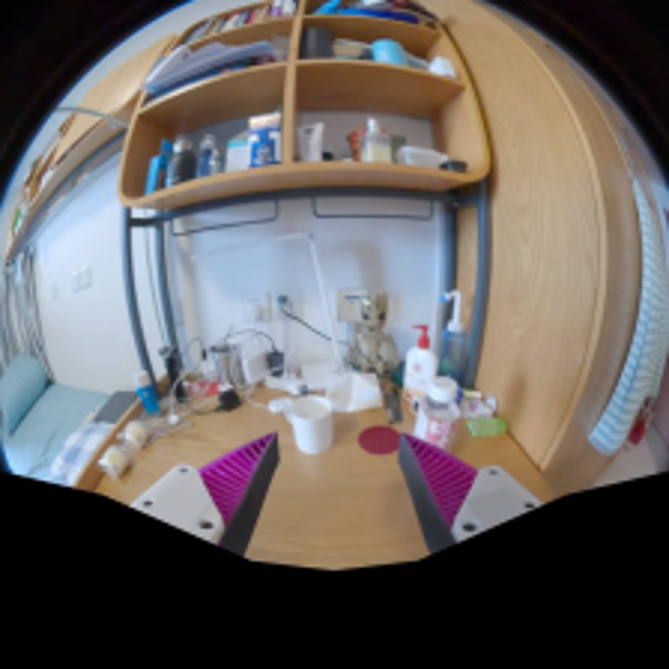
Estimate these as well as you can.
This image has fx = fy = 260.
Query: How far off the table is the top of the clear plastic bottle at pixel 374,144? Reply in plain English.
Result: The top of the clear plastic bottle at pixel 374,144 is 23.6 inches above the table.
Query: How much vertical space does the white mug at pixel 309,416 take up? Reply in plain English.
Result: The white mug at pixel 309,416 stands 3.5 inches high.
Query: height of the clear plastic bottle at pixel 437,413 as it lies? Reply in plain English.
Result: The clear plastic bottle at pixel 437,413 stands 7.3 inches high.
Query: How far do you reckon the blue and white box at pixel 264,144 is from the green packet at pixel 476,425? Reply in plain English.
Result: Taking depth into account, the blue and white box at pixel 264,144 and the green packet at pixel 476,425 are 27.9 inches apart.
